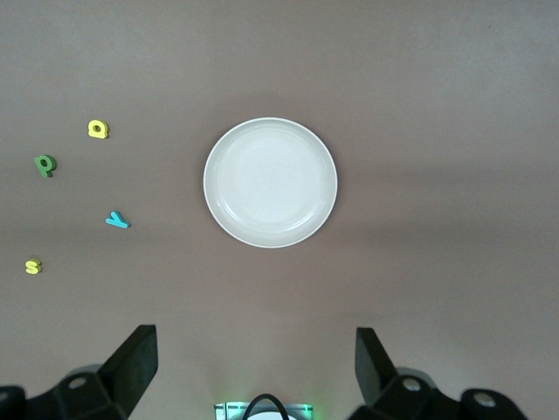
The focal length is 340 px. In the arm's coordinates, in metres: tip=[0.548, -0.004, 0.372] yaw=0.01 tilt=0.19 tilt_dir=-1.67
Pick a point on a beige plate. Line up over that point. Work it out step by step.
Beige plate: at (270, 183)
Going straight down, the gripper lands at: (276, 178)
Offset right in the picture: about -0.010 m
Offset up in the picture: about -0.007 m
Picture right, in the arm's axes = (cos(yaw), sin(yaw)) = (cos(0.01), sin(0.01)) = (1.000, 0.010)
Picture up, in the arm's axes = (-sin(yaw), cos(yaw)) = (-0.010, 1.000)
Move = offset right * picture right + offset up * picture up = -0.010 * (1.000, 0.010) + (-0.007) * (-0.010, 1.000) = (-0.010, -0.007) m
Target = tip + move = (0.548, -0.004) + (-0.010, -0.007) = (0.538, -0.011) m
Length of the move = sqrt((-0.010)^2 + (-0.007)^2) = 0.012 m
Lined up before moving (within 0.02 m)? 0.012 < 0.02, so yes
